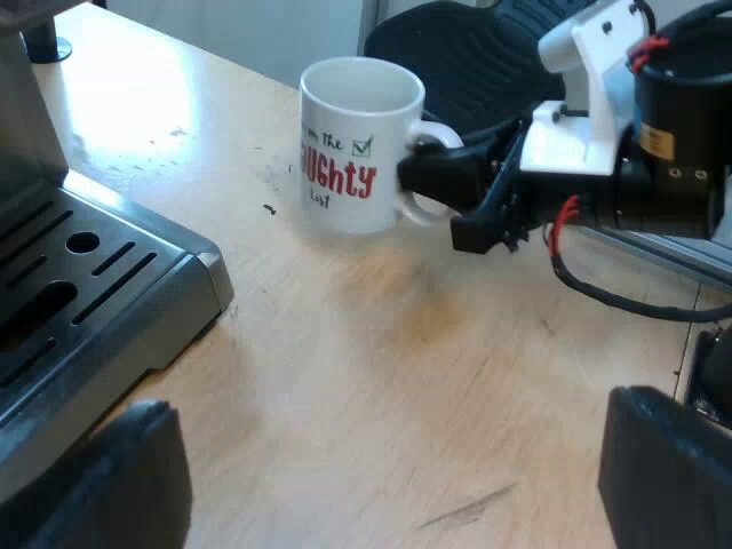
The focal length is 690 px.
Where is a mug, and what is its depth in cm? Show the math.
Position in the image: (361, 103)
Edge pixels: (382, 61), (382, 231)
Size in pixels = 231 - 61 = 170 px
Real size ≈ 11.6 cm
Depth = focal length * real size / size in pixels = 690 * 11.6 / 170 = 47.1 cm
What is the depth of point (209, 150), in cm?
58.0
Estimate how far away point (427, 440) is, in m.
0.423
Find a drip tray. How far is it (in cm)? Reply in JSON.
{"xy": [105, 300], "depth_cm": 38.6}
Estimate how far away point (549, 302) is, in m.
0.521
